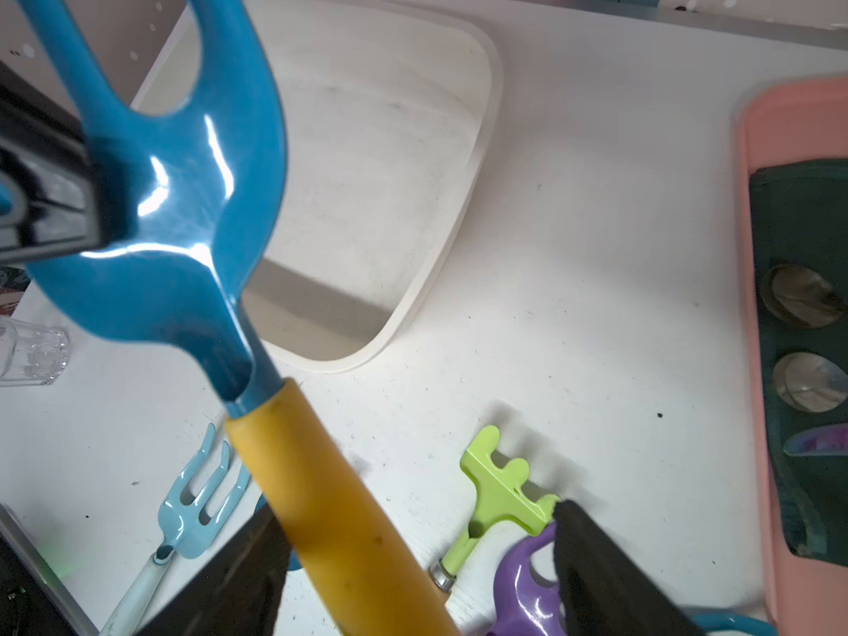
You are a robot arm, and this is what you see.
right of the claw: the pink tray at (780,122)? Write 1 for yes and 0 for no. 1
Move the end effector until it points at the dark green cloth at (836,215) — how far in each direction, sideways and vertical? right by 287 mm, then up by 35 mm
Tell me how far into the scene the dark green cloth sits, measured from the camera. about 245 mm
Distance the end effector must still advance to draw level with the pink tray? about 241 mm
In this image, is the yellow handle at (373,586) less than 43 mm from the tips of the fingers? Write 1 for yes and 0 for no. 1
